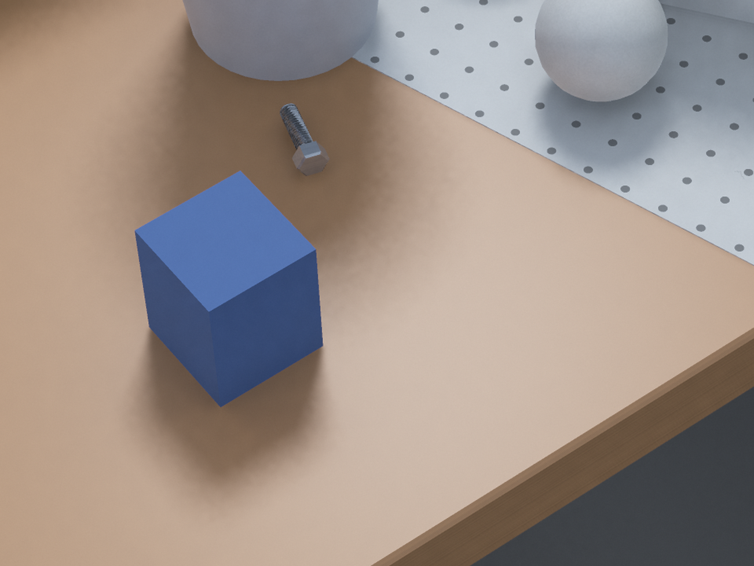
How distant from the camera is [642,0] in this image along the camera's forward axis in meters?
0.867

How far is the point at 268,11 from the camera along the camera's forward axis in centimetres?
87.1

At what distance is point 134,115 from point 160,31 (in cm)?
3.7

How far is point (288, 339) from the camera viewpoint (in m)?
0.820

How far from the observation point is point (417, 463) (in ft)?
2.645

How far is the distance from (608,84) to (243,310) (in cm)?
14.7

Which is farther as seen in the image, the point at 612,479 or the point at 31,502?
the point at 612,479

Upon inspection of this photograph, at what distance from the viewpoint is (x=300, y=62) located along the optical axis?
0.894 m

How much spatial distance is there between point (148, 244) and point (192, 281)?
0.063 feet

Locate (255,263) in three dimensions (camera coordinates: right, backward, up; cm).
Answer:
(-3.4, -79.7, 0.5)

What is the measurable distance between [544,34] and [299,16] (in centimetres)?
7.6

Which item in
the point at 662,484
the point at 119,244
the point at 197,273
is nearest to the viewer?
the point at 197,273

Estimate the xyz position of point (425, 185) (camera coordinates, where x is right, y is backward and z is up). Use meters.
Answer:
(0.015, -0.872, 0.030)

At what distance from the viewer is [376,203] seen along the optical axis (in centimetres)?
86.8

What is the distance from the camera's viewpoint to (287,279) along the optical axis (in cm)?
80.0

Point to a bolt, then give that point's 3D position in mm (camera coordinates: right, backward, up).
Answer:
(305,148), at (-22, -871, 41)

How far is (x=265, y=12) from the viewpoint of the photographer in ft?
2.859

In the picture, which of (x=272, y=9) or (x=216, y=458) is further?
(x=272, y=9)
